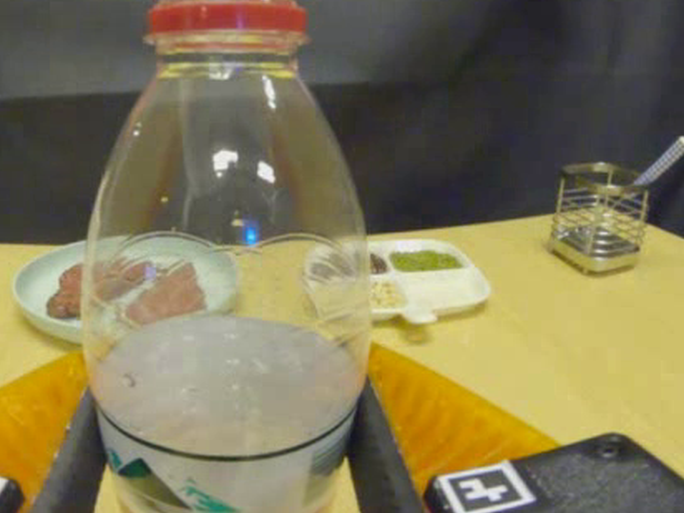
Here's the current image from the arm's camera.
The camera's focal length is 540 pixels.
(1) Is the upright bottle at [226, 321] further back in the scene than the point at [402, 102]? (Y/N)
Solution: N
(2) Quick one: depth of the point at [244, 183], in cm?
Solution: 9.2 cm
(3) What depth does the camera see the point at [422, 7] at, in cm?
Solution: 66.6 cm
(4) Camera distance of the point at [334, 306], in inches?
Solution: 4.1 in
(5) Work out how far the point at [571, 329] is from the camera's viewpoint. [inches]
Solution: 16.2 in
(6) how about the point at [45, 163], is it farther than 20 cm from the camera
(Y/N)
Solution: Y
